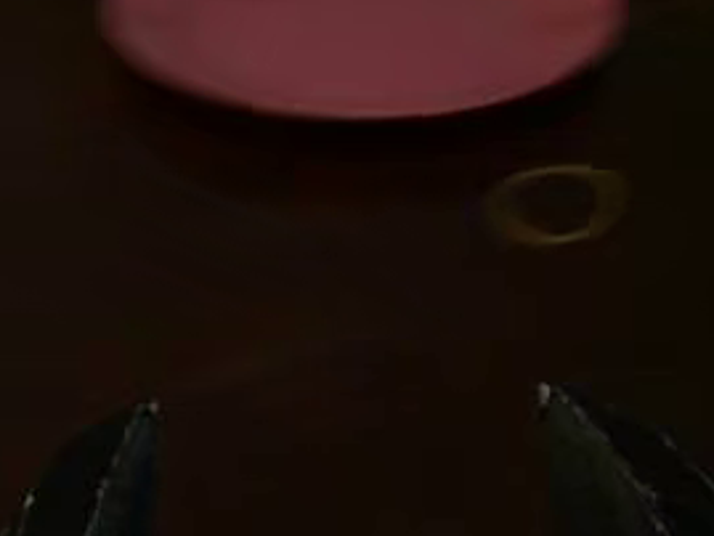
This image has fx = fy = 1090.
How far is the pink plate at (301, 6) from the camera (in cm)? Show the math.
Real size ≈ 21.3 cm
Edges: (102, 6), (622, 6)
Apparent size = 622 - 102 = 520 px
Distance from the camera = focal length × real size / apparent size = 1090 × 21.3 / 520 = 44.6 cm
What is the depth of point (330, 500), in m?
0.273
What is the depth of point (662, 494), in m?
0.082
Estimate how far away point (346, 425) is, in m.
0.293
